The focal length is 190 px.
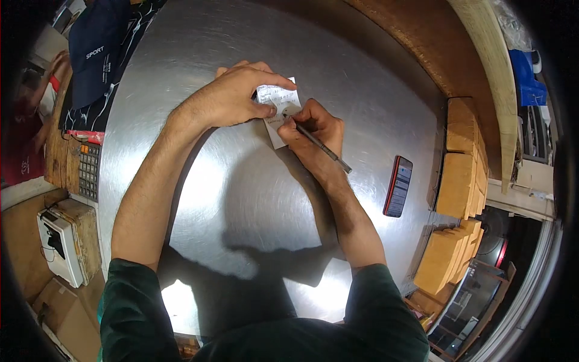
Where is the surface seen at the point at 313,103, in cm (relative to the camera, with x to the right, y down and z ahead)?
(4.2, -11.2, 24.7)

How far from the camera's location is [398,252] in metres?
0.482

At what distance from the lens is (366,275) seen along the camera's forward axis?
0.310 meters

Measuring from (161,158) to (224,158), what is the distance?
117 millimetres

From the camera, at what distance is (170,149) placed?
176 mm

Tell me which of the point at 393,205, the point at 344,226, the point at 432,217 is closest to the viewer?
the point at 344,226

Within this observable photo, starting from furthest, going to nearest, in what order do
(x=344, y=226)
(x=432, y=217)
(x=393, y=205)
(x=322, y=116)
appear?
(x=432, y=217) → (x=393, y=205) → (x=344, y=226) → (x=322, y=116)

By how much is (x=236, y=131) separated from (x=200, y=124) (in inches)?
3.92

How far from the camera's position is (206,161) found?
0.270m

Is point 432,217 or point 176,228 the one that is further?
point 432,217

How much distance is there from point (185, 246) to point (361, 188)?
0.374 m

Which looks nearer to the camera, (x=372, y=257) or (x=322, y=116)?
(x=322, y=116)

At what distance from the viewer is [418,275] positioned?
1.769 feet

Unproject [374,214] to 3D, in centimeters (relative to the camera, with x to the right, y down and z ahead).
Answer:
(22.2, 7.8, 41.7)

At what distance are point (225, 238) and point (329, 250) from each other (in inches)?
8.78

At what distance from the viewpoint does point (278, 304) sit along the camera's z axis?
0.351 m

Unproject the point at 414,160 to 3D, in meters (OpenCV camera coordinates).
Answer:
(0.390, -0.065, 0.452)

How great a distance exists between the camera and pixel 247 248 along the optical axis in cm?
31.8

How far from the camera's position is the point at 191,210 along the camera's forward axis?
0.272 meters

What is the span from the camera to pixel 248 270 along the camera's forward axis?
0.321 m

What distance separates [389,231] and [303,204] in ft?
0.965

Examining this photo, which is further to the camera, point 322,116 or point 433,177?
point 433,177

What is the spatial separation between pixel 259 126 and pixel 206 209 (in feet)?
0.532
